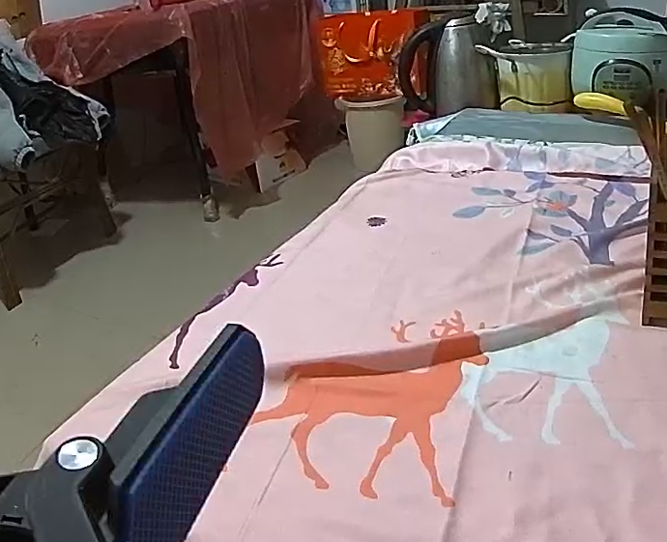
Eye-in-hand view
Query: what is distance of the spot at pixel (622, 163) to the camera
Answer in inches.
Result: 29.3 inches
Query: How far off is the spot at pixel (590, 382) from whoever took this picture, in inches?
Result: 16.8 inches
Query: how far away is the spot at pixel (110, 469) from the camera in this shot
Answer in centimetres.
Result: 8.6 centimetres
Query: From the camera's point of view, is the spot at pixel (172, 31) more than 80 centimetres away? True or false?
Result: true
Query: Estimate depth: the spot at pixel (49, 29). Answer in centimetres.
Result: 194.2 centimetres
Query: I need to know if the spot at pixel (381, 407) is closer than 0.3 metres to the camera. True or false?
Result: false
